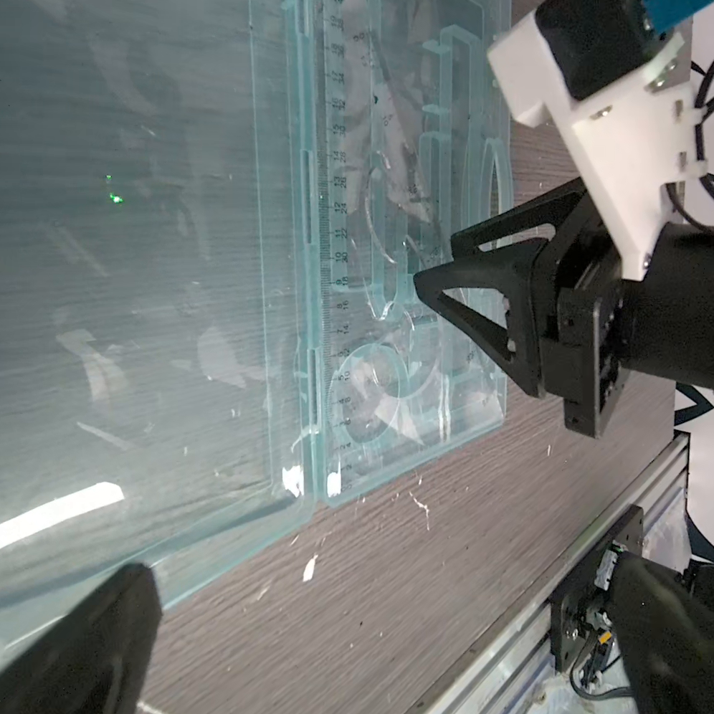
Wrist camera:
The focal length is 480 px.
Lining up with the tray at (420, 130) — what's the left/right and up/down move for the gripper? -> Right: 0.026m, then up: 0.058m.
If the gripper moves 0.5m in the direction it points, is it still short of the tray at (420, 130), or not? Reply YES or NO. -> NO.
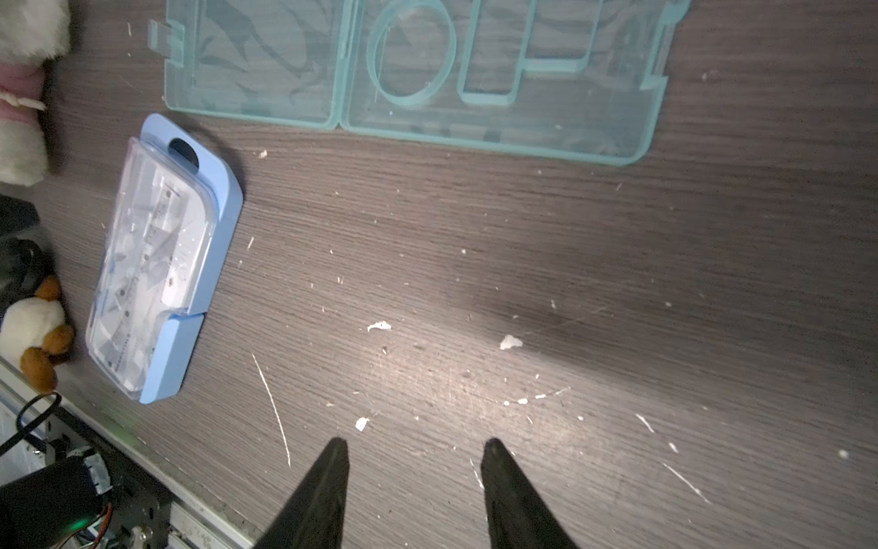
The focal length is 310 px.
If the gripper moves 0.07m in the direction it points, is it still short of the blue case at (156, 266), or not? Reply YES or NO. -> YES.
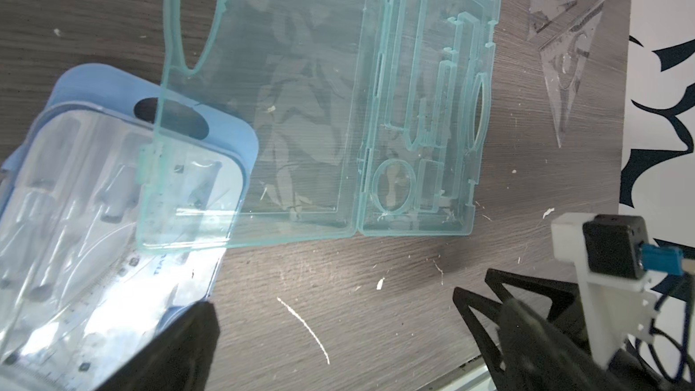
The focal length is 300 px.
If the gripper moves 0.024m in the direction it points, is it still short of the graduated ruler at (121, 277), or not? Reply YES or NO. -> YES.
